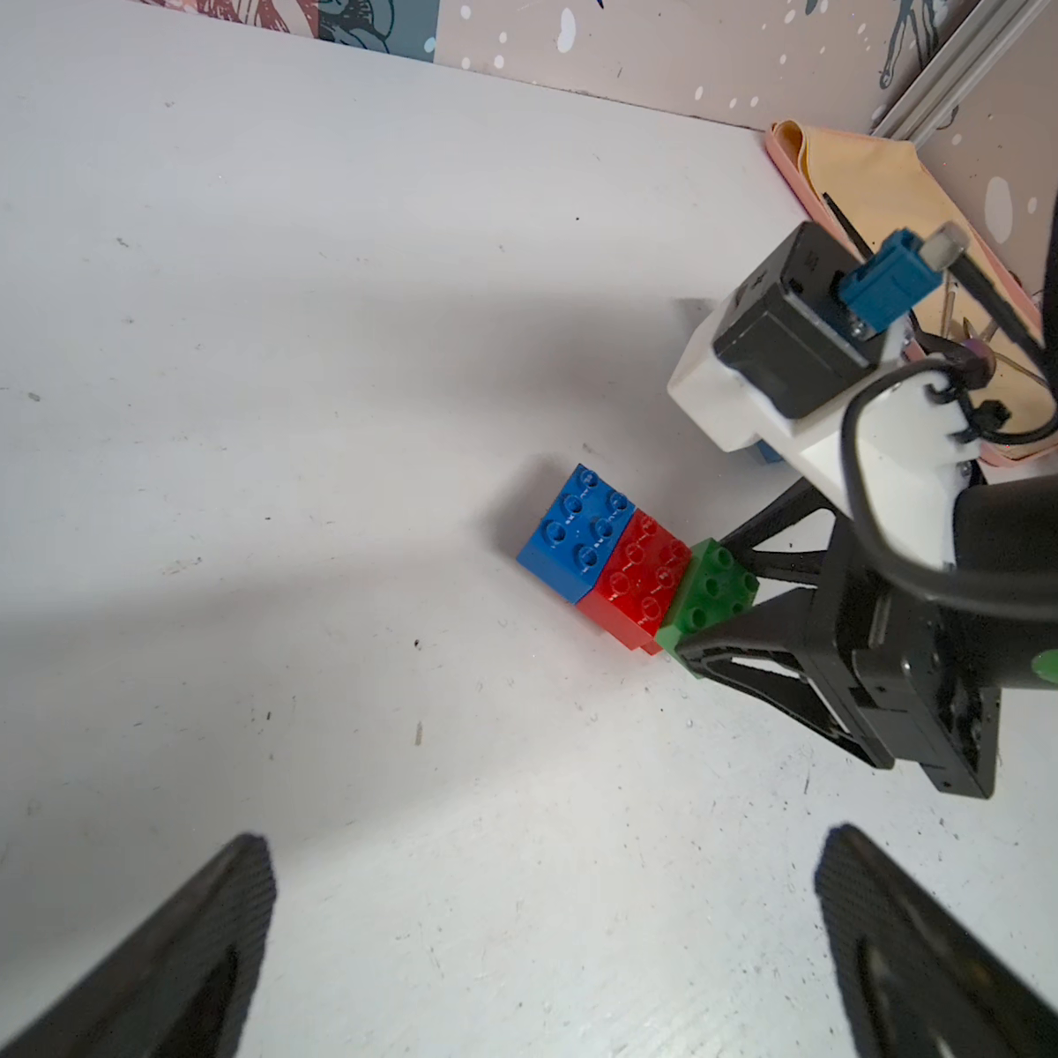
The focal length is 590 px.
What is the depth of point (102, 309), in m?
0.26
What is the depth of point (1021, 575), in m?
0.15
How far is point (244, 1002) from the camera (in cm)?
8.7
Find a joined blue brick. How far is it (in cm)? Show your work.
Location: (570, 545)
Edge pixels: (546, 584), (611, 486)
Apparent size = √((611 - 546)² + (584 - 486)²) = 118 px
Actual size ≈ 5.1 cm
Depth = focal length × actual size / apparent size = 590 × 5.1 / 118 = 25.5 cm
